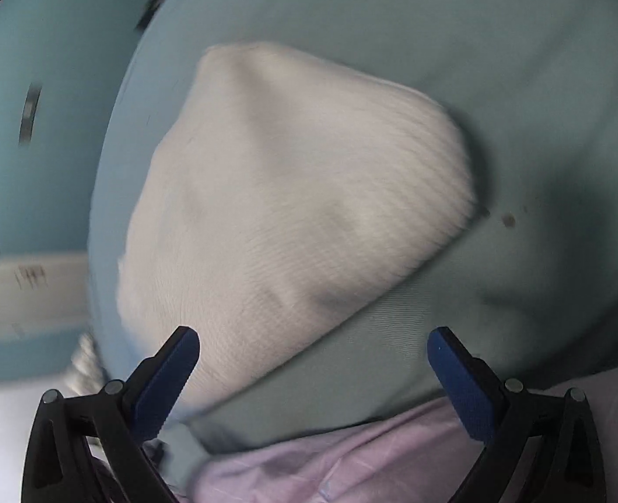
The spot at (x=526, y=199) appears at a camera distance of 4.1 inches.
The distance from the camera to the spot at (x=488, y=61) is 4.1 inches.
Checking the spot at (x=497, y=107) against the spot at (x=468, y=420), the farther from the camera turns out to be the spot at (x=497, y=107).
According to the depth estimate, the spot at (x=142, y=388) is 2.6 inches from the camera.
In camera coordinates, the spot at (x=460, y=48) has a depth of 4.4 inches.
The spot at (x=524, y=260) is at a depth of 4.2 inches.
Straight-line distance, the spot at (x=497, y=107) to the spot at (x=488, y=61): 1.3 inches.
